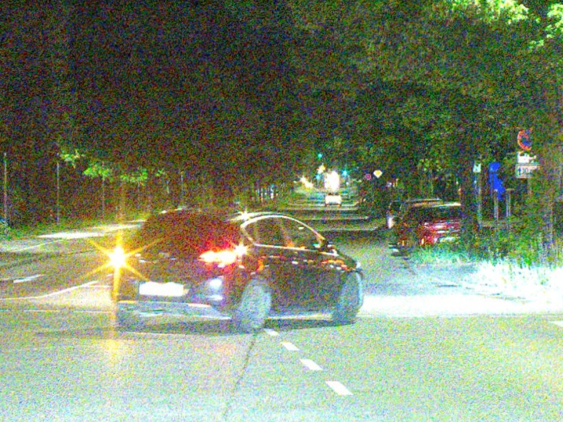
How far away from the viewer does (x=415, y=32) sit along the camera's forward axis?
134 feet

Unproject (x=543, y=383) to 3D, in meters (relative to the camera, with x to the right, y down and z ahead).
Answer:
(2.25, 1.47, 20.59)

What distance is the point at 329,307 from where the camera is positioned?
29.1 m

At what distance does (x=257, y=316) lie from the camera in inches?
1090

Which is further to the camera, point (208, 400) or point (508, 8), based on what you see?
point (508, 8)

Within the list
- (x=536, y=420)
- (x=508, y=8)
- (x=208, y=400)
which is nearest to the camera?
(x=536, y=420)

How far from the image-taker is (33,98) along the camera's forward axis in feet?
228

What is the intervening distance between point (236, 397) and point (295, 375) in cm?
263

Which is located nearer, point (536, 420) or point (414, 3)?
point (536, 420)

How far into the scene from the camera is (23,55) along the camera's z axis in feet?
224

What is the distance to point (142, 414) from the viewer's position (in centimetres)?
1688

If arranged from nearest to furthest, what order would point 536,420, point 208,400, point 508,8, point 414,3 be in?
1. point 536,420
2. point 208,400
3. point 508,8
4. point 414,3

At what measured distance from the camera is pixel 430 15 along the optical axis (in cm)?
4048

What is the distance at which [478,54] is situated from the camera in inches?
1571

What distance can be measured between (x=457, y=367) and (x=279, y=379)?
251 centimetres

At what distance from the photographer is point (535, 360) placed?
23.5m

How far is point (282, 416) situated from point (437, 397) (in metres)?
2.30

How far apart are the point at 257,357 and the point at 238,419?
7.01 meters

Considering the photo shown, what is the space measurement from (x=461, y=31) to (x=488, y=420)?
23.8m

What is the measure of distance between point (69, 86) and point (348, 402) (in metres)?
52.7

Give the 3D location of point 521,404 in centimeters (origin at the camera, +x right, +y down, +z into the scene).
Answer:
(181, 146, 1816)

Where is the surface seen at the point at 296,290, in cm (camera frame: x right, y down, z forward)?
(18, 94, 2856)
